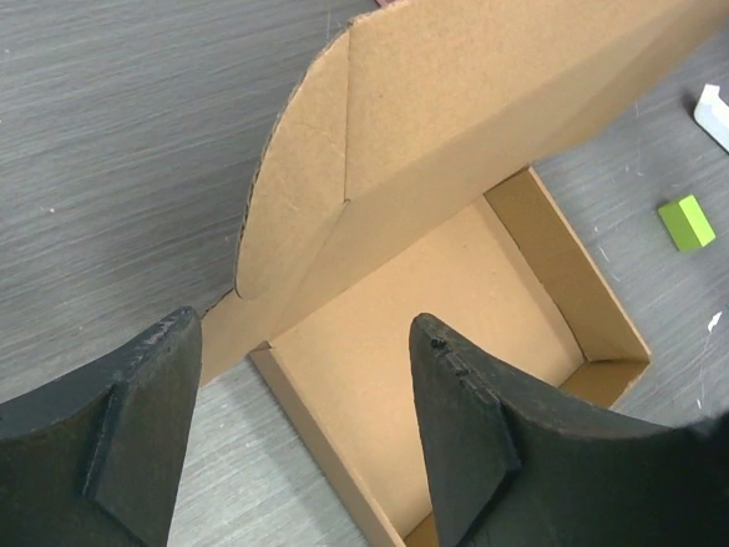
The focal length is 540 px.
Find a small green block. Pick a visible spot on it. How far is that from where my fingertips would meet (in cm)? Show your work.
Where the fingertips would meet: at (302, 316), depth ≈ 14.9 cm
Small green block: at (683, 217), depth ≈ 53.4 cm
Forward = object depth - fingertip depth = 53.4 - 14.9 = 38.5 cm
Right of the fingertips ≈ 37.6 cm
Down from the fingertips ≈ -5.2 cm
Straight-line distance = √(forward² + right² + down²) = √(38.5² + 37.6² + (-5.2)²) = 54.1 cm
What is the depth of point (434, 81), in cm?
15.8
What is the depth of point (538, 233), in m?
0.457
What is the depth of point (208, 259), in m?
0.394
